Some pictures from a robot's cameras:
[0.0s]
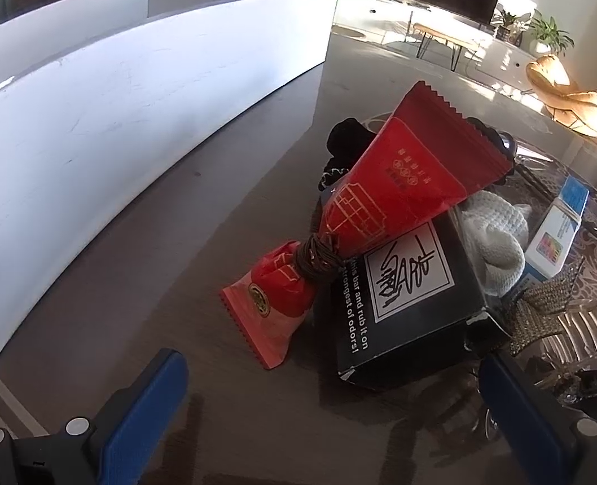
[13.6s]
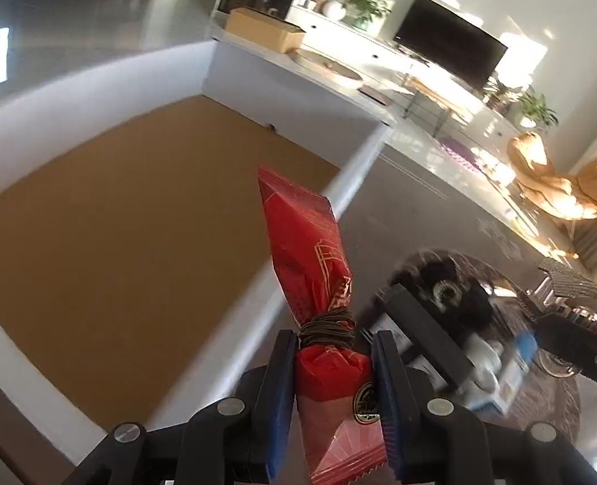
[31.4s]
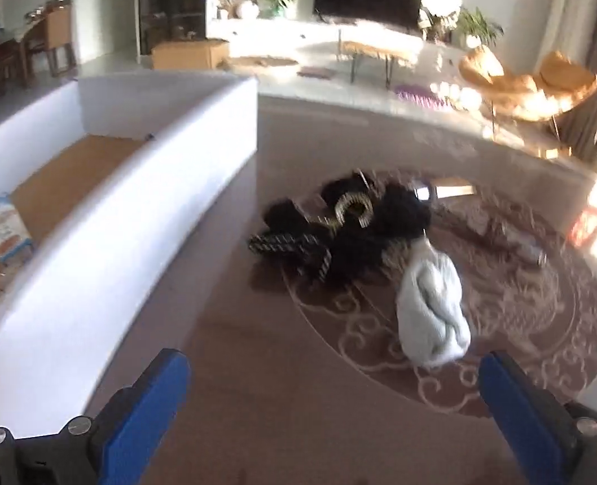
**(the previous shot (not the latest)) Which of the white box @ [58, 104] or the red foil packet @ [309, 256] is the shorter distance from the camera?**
The red foil packet, I think.

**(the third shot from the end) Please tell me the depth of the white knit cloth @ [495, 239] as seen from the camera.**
Roughly 132 mm.

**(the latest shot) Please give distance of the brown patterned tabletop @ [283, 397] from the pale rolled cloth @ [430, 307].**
approx 113 mm

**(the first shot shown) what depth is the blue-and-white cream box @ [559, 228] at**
Estimated at 155 mm.

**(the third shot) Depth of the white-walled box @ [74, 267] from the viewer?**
The camera is 173 mm from the white-walled box @ [74, 267].

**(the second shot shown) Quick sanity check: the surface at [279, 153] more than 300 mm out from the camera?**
yes

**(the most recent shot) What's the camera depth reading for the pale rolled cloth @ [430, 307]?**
218 mm from the camera.

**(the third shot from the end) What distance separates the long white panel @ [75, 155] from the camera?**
About 130 mm from the camera.

